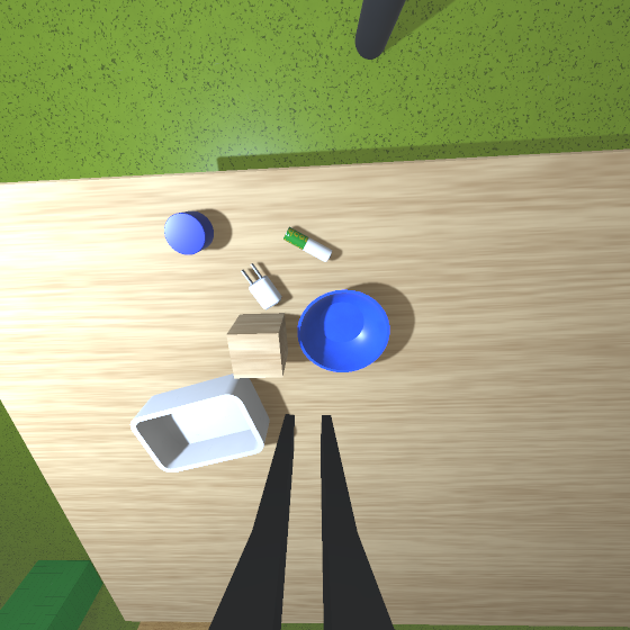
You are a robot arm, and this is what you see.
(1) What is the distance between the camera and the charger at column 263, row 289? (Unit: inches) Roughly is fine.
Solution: Roughly 13 inches.
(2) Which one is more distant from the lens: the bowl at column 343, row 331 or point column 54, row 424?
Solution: Point column 54, row 424 is further away.
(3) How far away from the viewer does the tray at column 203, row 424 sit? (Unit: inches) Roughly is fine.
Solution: Its depth is about 16 inches.
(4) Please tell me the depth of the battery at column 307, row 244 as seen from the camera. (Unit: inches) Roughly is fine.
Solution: The battery at column 307, row 244 sits about 12 inches away.
